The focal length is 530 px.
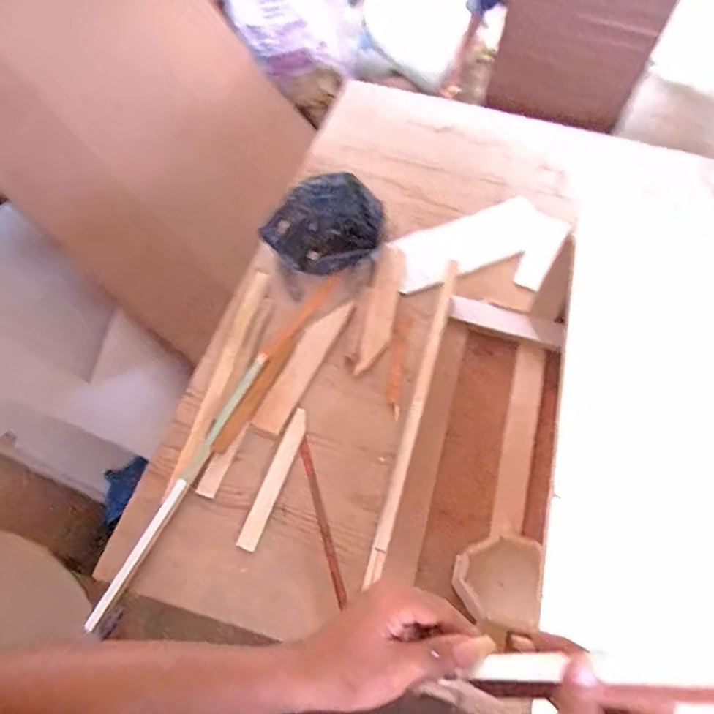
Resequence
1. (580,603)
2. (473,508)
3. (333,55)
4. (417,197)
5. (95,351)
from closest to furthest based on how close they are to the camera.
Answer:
(580,603) → (473,508) → (417,197) → (95,351) → (333,55)

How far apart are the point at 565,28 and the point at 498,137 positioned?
2.010 feet

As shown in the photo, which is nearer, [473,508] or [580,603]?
[580,603]

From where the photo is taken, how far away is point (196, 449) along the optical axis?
2.577ft

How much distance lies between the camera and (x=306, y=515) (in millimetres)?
755

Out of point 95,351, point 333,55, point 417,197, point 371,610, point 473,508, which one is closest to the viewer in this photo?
point 371,610

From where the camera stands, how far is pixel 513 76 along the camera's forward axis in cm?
158.9

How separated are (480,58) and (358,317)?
5.756ft

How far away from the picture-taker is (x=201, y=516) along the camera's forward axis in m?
0.742

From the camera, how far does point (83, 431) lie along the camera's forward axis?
1.465 meters

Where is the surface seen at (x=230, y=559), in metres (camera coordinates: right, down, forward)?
(-0.173, 0.275, 0.722)

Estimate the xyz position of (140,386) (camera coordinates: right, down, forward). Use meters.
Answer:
(-0.620, 0.085, 1.516)

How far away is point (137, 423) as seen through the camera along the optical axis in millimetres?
1542

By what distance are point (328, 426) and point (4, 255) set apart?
0.850 meters

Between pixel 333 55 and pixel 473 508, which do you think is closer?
pixel 473 508

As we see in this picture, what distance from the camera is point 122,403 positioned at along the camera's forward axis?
4.936 ft

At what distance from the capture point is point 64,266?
1.246 metres

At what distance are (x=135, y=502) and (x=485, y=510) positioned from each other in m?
0.507

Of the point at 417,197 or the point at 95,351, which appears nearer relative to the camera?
the point at 417,197

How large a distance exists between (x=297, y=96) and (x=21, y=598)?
184.7 cm

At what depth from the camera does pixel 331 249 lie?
0.963m

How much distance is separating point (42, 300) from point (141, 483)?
73.5 centimetres

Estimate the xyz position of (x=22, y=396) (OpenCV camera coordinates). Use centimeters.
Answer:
(-85.5, 10.2, 135.5)
